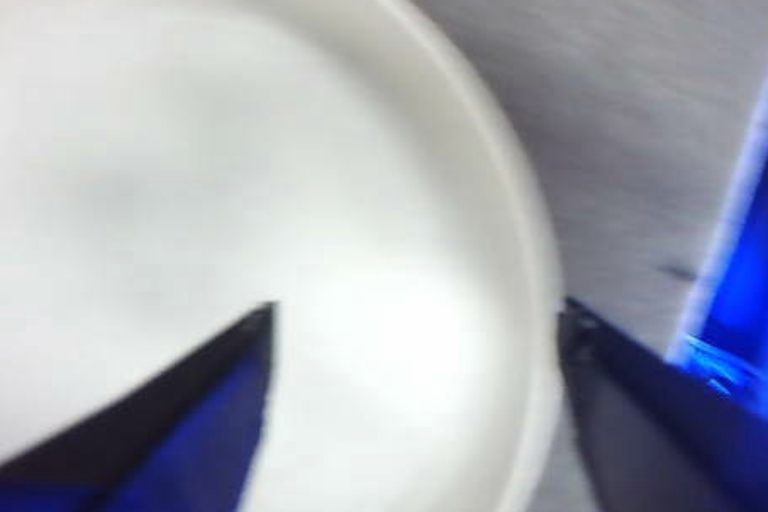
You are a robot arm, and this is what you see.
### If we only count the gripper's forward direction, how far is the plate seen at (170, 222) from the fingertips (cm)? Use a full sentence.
Depth-wise, along the approach, the plate seen at (170, 222) lies in front of the fingers by 7.8 cm.

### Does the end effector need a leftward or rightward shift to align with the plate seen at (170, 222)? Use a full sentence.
For alignment with the plate seen at (170, 222), the direction of travel is left.

